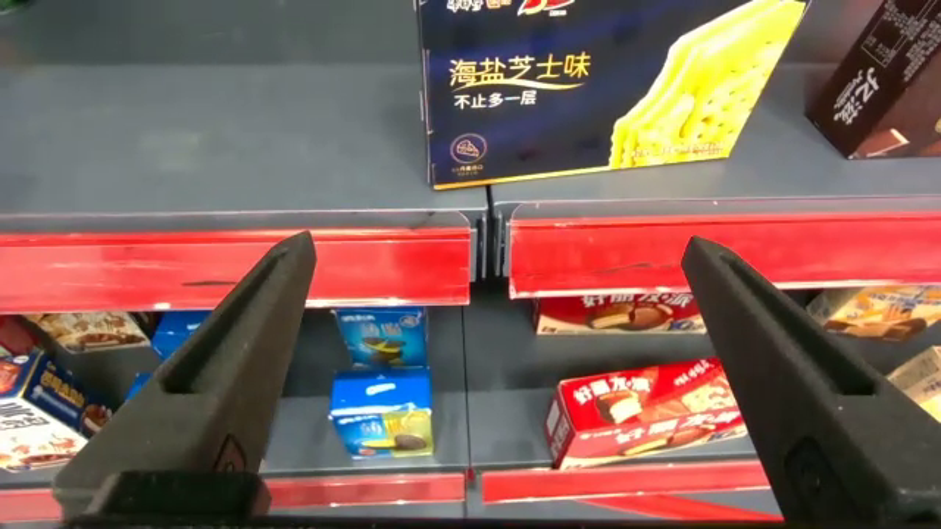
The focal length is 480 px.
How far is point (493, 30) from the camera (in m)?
0.178
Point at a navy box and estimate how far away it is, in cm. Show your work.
Position in the image: (380, 398)
Opposite edges: (330, 415), (431, 411)
Size in the image = √((431 - 330)² + (415 - 411)²) = 101 px
Physical size ≈ 9.5 cm
Depth = focal length · physical size / size in the image = 480 · 9.5 / 101 = 45.1 cm
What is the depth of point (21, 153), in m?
0.256
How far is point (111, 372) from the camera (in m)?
0.579
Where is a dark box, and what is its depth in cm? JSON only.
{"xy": [874, 112], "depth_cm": 23.3}
